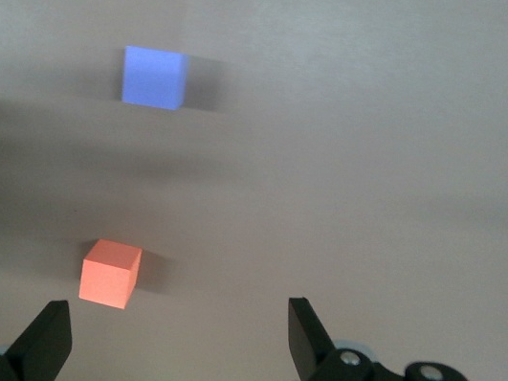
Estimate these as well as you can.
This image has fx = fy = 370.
**Question:** If the photo were read like a map with north at the top, which of the orange block at <109, 272> or the purple block at <154, 76> would be further south?
**Answer:** The orange block.

**Question:** Hit the orange block at <109, 272> from its right side, as seen in the image: would it move toward the picture's middle?
**Answer:** No.

**Question:** If you read the image row by row starting at the top edge, which of the purple block at <154, 76> or the orange block at <109, 272> comes up first?
**Answer:** The purple block.

